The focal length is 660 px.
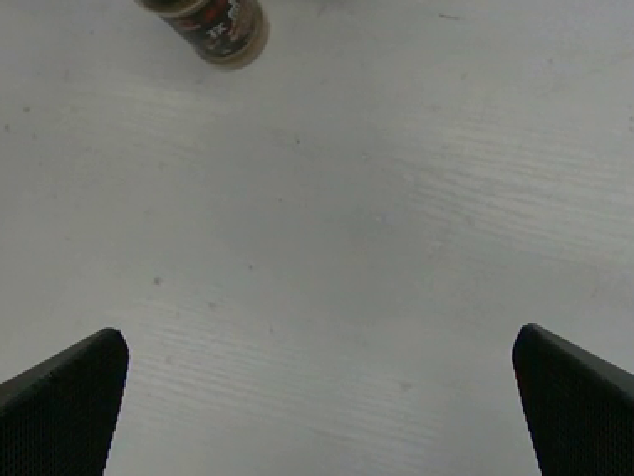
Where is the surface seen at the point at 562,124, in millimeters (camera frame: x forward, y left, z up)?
(300, -112, 52)

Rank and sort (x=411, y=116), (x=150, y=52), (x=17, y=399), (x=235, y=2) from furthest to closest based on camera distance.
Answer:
(x=150, y=52)
(x=411, y=116)
(x=235, y=2)
(x=17, y=399)

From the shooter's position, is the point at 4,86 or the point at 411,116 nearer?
the point at 411,116

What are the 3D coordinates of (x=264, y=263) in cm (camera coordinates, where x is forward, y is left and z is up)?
(32.7, 2.6, -1.3)

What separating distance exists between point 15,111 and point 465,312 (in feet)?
0.86

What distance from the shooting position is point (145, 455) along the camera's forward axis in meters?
0.33

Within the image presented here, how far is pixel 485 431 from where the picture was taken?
11.76 inches

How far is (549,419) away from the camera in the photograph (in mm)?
125

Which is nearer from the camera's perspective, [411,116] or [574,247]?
[574,247]

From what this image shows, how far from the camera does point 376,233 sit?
1.036ft

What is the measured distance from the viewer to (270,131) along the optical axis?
0.33 metres

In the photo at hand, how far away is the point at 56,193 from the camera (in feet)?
1.17

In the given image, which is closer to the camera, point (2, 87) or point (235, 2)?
point (235, 2)

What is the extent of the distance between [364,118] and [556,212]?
100 millimetres

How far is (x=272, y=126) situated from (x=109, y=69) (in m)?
0.10

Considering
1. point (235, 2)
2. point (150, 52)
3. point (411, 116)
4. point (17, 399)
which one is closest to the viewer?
point (17, 399)

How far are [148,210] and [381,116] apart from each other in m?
0.13

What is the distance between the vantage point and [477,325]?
0.993 ft

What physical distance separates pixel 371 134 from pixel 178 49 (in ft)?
0.37

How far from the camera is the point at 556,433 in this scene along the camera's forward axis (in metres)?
0.12

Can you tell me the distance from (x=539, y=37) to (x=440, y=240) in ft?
0.34

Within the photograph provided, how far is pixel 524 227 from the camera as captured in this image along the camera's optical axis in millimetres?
301

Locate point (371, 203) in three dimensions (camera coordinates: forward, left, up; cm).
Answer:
(31.7, -2.6, 1.6)
